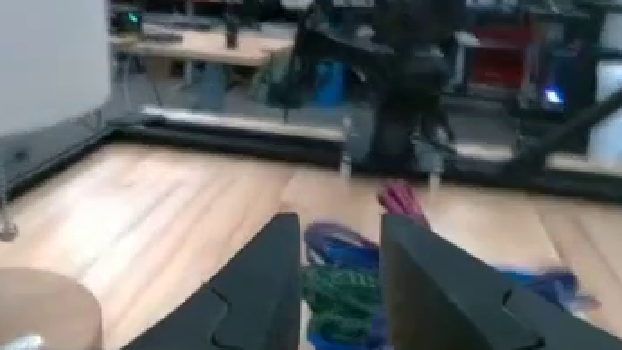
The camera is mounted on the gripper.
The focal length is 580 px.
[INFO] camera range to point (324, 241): 361 millimetres.
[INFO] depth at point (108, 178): 649 millimetres.
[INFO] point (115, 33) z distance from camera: 2149 millimetres.
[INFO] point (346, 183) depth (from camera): 705 millimetres.
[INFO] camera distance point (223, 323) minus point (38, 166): -570 millimetres.
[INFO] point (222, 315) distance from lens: 68 millimetres.
